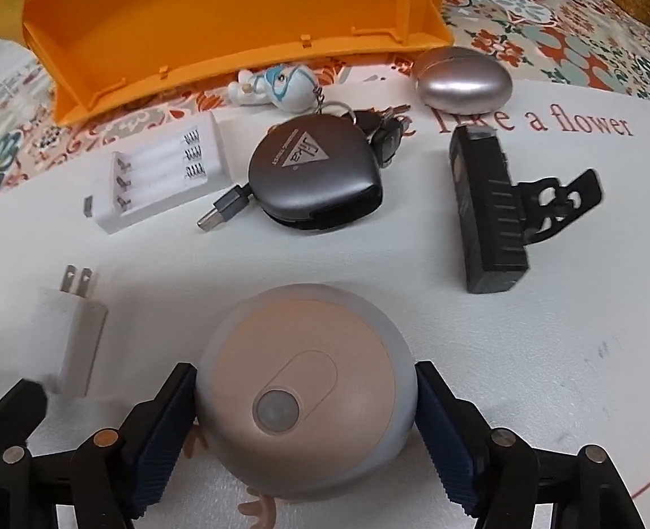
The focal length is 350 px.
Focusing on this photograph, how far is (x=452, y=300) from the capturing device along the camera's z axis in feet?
0.45

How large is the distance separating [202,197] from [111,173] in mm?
56

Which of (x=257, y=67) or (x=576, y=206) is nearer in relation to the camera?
(x=576, y=206)

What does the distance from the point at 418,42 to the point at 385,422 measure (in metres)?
0.21

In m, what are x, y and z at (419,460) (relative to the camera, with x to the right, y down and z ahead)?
(0.037, 0.073, 0.114)

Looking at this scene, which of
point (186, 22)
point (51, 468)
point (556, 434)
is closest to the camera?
point (51, 468)

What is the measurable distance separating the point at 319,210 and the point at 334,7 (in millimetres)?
140

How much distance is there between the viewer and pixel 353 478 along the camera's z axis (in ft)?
0.28

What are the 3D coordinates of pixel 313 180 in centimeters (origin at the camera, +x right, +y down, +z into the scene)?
(-0.4, -3.3, 13.2)

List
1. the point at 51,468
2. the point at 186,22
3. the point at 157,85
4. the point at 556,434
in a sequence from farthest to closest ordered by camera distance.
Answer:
the point at 157,85 → the point at 186,22 → the point at 556,434 → the point at 51,468

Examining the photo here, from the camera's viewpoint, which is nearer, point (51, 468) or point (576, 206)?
point (51, 468)

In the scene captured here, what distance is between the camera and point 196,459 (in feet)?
0.38

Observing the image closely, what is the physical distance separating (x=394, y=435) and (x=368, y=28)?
0.22 m

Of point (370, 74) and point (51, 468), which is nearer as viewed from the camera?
point (51, 468)

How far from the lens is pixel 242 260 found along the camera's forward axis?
150 millimetres

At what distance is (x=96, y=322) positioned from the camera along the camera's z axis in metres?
0.14

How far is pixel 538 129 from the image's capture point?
175 mm

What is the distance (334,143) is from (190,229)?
3.11 inches

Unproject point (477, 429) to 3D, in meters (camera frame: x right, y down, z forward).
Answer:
(0.039, 0.041, 0.075)

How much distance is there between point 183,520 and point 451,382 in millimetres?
123

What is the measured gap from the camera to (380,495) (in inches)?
4.31

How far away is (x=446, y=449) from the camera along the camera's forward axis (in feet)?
0.26

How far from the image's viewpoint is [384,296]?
0.14 m
